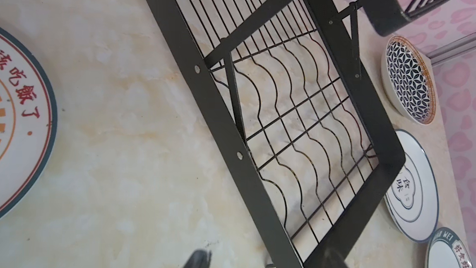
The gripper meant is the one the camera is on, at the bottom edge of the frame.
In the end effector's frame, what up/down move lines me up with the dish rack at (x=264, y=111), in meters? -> 0.10 m down
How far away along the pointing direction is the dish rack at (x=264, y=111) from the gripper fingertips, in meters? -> 0.29 m
